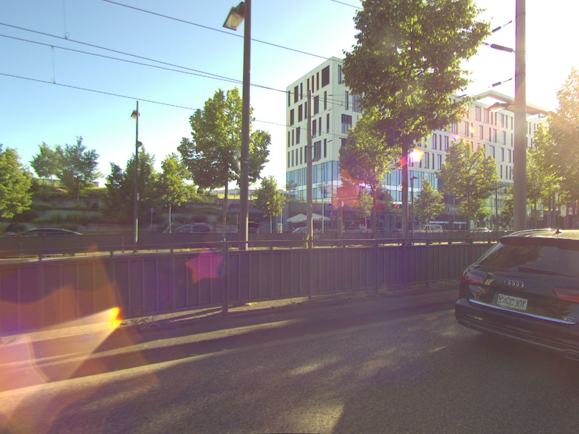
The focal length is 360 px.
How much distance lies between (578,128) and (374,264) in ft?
35.2

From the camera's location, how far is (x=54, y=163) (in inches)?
1866

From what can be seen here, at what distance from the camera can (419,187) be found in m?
42.7

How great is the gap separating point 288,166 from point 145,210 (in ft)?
100

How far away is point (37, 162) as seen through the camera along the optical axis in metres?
47.3

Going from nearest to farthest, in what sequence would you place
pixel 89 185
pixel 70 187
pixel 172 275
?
pixel 172 275
pixel 70 187
pixel 89 185

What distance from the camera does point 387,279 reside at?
6599 millimetres

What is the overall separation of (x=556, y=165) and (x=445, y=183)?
52.0 feet

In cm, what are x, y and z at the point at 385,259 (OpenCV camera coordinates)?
(177, 75, 656)

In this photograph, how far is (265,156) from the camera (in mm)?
17886

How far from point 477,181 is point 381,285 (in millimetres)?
23663

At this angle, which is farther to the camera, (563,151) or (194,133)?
(194,133)

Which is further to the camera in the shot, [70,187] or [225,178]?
[70,187]

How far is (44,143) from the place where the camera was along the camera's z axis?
47.9 meters

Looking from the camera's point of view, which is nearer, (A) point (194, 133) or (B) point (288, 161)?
(A) point (194, 133)

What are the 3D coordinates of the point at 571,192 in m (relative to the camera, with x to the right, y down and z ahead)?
(29.97, -2.48, 37.43)

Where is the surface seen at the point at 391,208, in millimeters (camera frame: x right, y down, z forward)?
(16567, -1359, 57907)

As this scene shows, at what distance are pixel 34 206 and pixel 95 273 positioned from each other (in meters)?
40.2

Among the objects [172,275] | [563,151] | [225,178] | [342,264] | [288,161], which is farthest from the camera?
[288,161]

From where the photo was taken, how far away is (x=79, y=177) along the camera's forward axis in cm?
4091

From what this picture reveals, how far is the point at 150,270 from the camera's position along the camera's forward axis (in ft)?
14.8

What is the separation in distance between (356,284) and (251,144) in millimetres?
11235

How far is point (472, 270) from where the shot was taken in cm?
341
